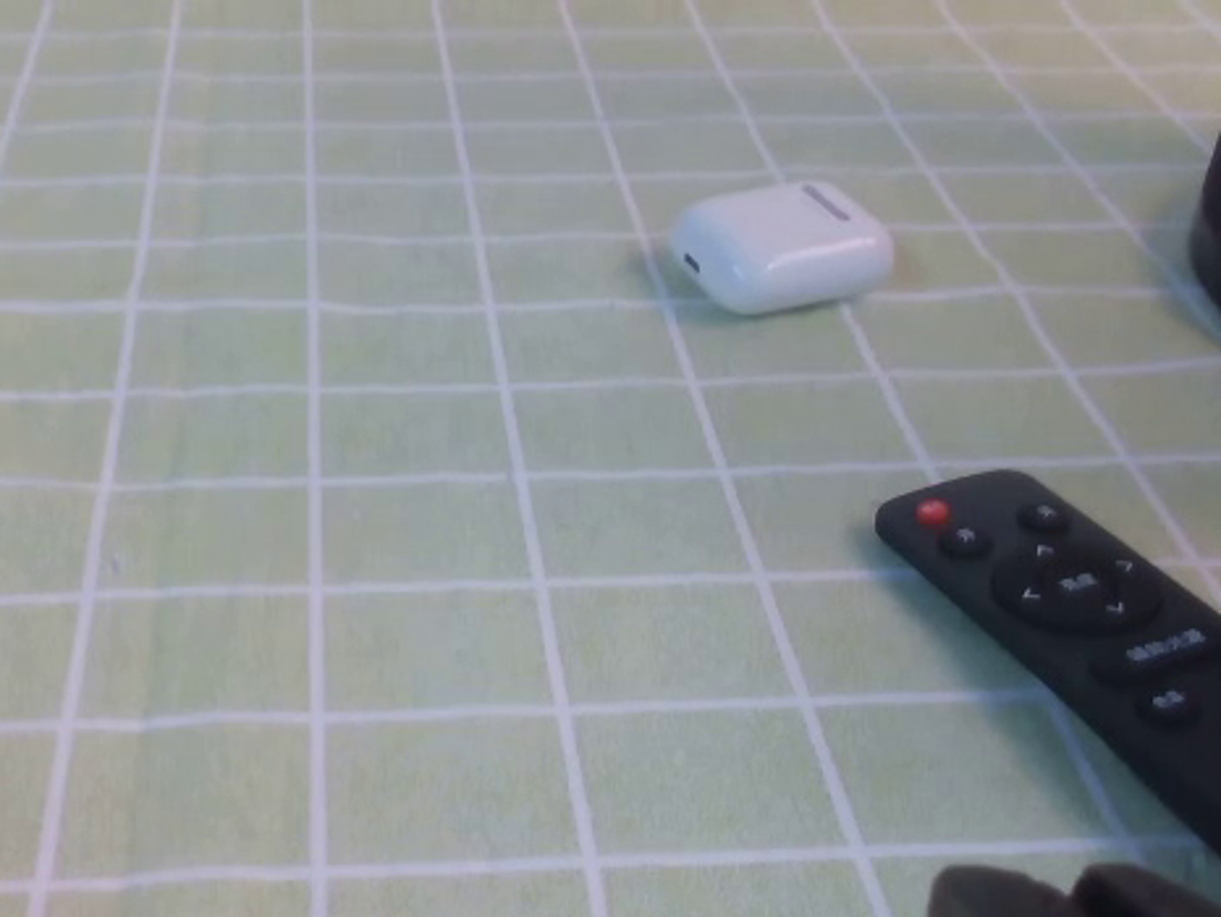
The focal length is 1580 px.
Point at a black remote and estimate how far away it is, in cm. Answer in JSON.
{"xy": [1122, 658], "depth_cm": 29.8}
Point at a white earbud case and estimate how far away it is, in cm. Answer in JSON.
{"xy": [782, 242], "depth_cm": 41.8}
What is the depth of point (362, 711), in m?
0.310
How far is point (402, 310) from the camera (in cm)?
42.8
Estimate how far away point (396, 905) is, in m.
0.273
